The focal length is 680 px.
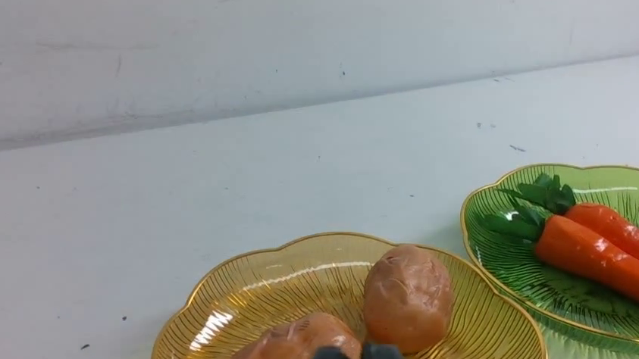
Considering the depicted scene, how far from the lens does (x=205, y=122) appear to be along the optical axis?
2.732 ft

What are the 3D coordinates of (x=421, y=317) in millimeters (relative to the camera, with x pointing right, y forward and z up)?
(67, 439, -90)

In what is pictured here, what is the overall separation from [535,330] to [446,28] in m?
0.54

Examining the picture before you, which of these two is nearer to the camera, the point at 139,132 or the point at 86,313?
the point at 86,313

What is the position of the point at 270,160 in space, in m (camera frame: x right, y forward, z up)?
(-0.053, 0.739, 0.020)

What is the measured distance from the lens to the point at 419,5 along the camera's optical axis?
0.87 meters

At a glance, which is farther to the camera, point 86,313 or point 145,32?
point 145,32

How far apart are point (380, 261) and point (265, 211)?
0.20 metres

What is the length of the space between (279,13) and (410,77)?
0.685ft

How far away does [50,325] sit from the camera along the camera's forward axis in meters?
0.51

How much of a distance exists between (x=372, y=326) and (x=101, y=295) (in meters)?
0.22

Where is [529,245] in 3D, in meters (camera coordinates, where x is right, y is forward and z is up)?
(0.181, 0.583, -0.057)

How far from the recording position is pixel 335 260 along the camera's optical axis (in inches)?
20.54

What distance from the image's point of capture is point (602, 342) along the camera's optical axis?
0.46 m

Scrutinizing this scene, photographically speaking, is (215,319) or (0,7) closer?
(215,319)

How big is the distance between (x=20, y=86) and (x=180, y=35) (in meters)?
0.18

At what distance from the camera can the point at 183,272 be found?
0.56 meters

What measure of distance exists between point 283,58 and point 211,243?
320 mm

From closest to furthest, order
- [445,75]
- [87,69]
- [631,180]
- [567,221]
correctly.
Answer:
[567,221] → [631,180] → [87,69] → [445,75]

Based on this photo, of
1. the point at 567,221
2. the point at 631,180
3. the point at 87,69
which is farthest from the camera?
the point at 87,69

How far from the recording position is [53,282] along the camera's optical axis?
1.801ft

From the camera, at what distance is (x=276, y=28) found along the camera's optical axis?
0.82m

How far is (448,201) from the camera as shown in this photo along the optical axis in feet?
2.22
